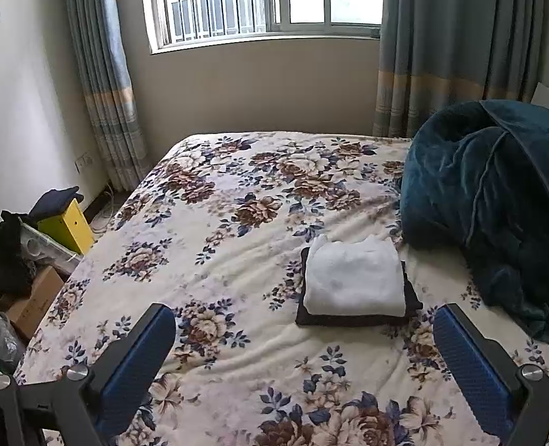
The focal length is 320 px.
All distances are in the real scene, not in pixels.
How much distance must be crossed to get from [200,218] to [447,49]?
1.320 m

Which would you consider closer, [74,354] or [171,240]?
[74,354]

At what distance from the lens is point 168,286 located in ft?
2.834

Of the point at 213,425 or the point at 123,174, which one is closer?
the point at 213,425

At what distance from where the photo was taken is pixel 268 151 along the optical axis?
140.6 cm

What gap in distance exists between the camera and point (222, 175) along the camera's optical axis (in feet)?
4.235

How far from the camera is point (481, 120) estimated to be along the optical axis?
90.8 cm

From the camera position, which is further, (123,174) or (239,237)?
(123,174)

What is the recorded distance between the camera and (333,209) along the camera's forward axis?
1.059m

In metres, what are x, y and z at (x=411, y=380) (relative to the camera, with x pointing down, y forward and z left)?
(0.350, 0.585, -0.294)

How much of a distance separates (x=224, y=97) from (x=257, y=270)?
4.163 ft

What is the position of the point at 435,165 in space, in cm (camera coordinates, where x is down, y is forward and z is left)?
(-18.2, 90.7, -51.2)

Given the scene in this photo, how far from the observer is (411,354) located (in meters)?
0.636

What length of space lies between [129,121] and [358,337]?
1930 mm

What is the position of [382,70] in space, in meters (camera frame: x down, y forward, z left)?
(-0.731, 1.323, -0.507)

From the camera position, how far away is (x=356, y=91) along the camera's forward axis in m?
1.523

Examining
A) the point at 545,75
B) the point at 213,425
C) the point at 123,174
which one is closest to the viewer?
the point at 213,425

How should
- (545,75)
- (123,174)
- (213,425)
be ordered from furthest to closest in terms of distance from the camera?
(123,174)
(545,75)
(213,425)

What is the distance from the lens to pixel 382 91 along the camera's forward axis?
4.574 feet

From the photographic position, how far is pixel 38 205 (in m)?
1.486

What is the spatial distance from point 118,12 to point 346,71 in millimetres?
1510

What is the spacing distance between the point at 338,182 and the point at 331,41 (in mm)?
792

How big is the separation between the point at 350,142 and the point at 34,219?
1.711m
